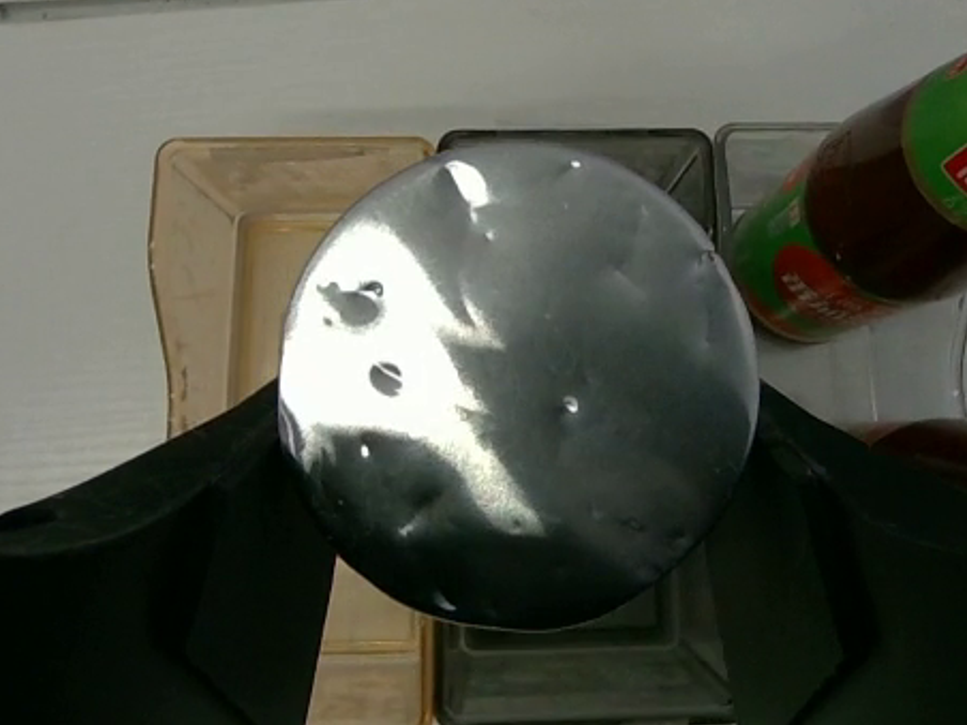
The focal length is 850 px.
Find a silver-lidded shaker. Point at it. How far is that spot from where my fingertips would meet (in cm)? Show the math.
Where the fingertips would meet: at (519, 365), depth ~ 14.9 cm
Silver-lidded shaker: at (516, 381), depth ~ 9.4 cm
Forward = object depth - fingertip depth = 9.4 - 14.9 = -5.5 cm
Right of the fingertips ~ 0.0 cm
Down from the fingertips ~ -0.6 cm
Straight-line distance = sqrt(forward**2 + right**2 + down**2) = sqrt((-5.5)**2 + 0.0**2 + (-0.6)**2) = 5.5 cm
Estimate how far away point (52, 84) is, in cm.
30.9
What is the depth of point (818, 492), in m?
0.083
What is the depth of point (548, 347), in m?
0.095
